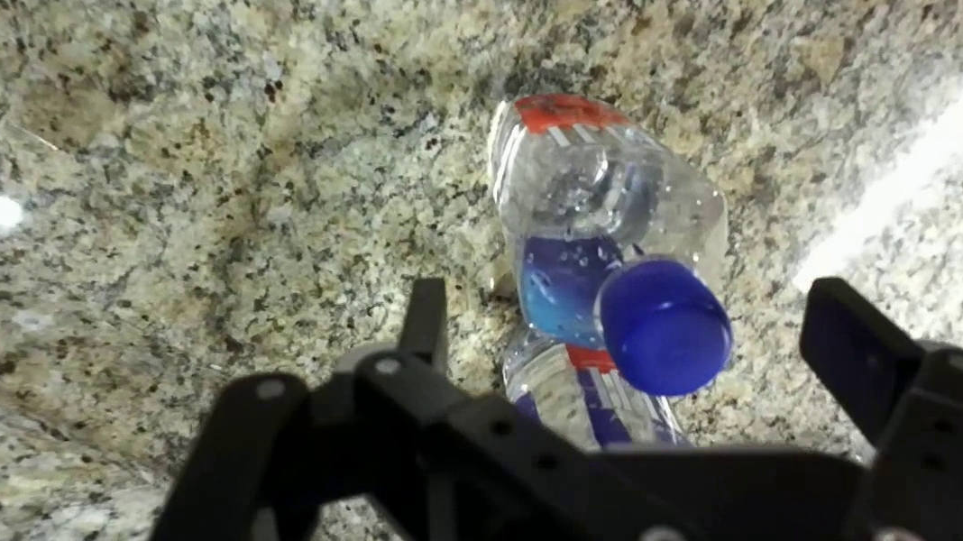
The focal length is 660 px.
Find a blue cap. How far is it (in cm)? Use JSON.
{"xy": [664, 320], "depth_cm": 16.0}
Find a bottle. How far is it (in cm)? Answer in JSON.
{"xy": [612, 214], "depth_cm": 21.2}
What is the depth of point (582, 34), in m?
0.31
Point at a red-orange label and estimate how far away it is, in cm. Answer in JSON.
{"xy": [552, 110], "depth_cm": 25.9}
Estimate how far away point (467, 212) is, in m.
0.33
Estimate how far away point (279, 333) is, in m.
0.35
